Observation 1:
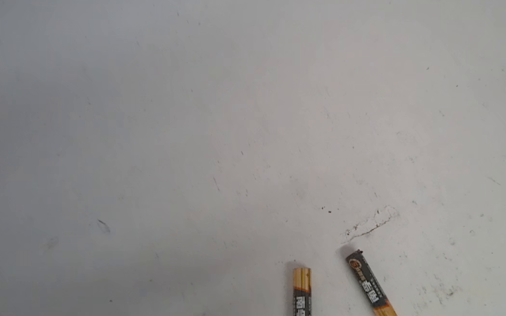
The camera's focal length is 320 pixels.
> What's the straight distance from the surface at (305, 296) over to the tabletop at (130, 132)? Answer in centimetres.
15.3 centimetres
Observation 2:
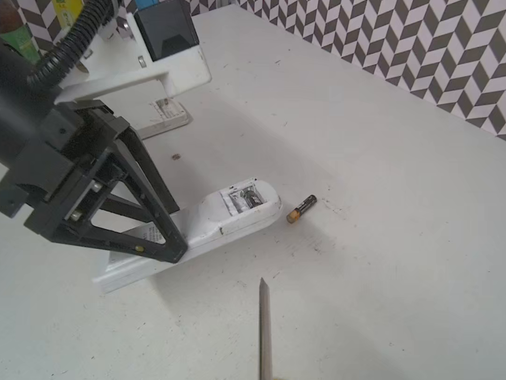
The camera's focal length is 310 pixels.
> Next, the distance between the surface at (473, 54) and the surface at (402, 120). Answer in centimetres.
11.8 centimetres
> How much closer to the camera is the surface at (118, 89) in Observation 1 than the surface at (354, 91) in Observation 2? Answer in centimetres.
28.5 centimetres
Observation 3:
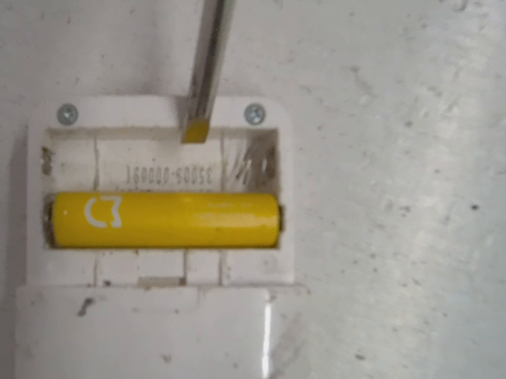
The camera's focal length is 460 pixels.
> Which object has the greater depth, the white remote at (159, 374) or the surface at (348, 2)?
the surface at (348, 2)
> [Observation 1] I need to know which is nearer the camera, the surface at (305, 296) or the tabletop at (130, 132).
the surface at (305, 296)
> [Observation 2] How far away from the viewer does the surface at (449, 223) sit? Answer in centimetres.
34.9 centimetres
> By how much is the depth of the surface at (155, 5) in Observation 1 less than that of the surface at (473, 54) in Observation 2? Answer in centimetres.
17.2 centimetres
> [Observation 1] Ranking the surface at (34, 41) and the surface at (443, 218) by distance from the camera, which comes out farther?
the surface at (34, 41)
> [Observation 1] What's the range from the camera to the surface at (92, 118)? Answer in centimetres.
24.9 centimetres
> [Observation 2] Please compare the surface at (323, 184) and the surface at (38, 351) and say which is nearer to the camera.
the surface at (38, 351)
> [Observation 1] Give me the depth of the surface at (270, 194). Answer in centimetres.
20.8 centimetres
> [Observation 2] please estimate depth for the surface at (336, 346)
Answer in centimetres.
25.1 centimetres
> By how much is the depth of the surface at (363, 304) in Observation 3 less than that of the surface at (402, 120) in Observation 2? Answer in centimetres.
38.4 centimetres
